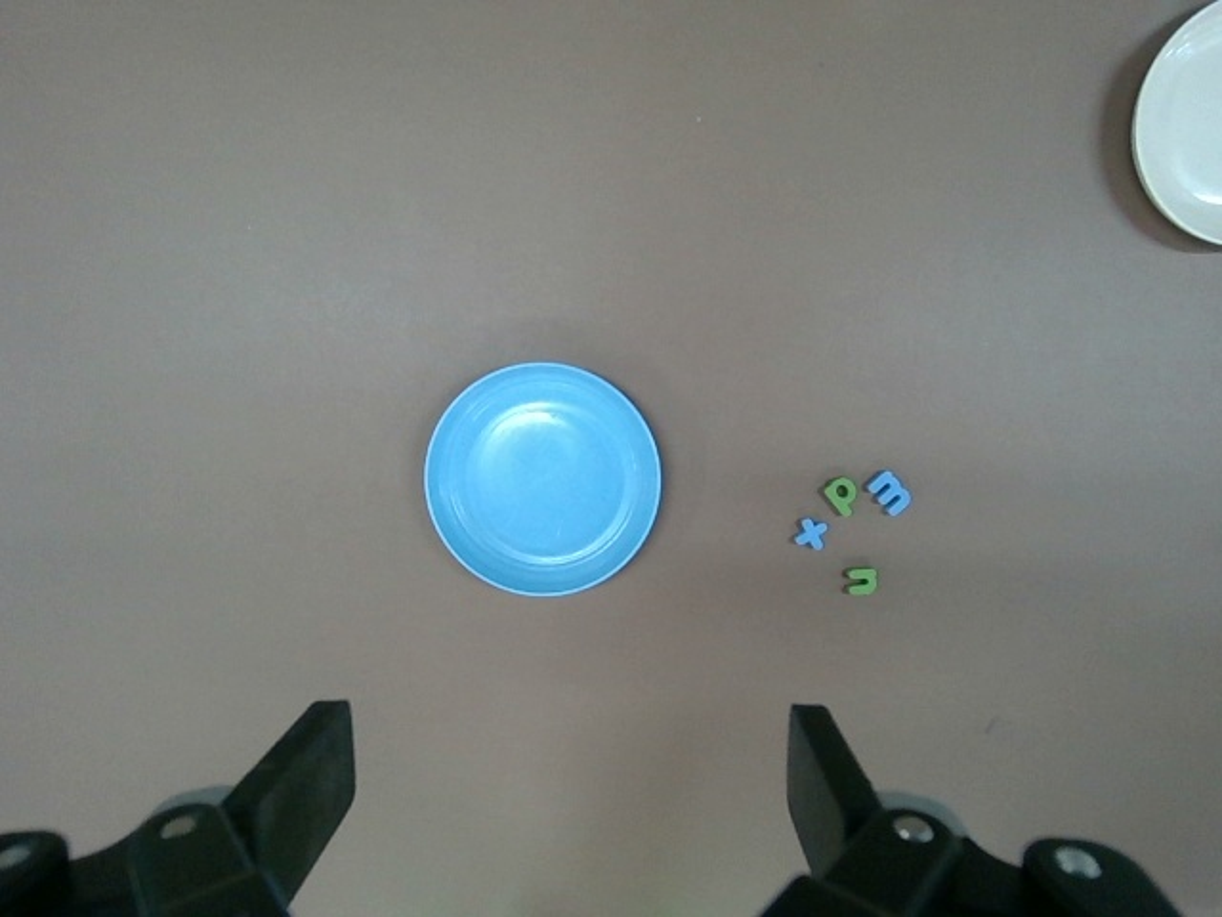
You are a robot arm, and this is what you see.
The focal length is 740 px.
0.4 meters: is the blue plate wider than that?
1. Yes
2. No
2.
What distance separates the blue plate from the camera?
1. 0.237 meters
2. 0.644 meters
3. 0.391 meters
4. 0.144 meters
2.
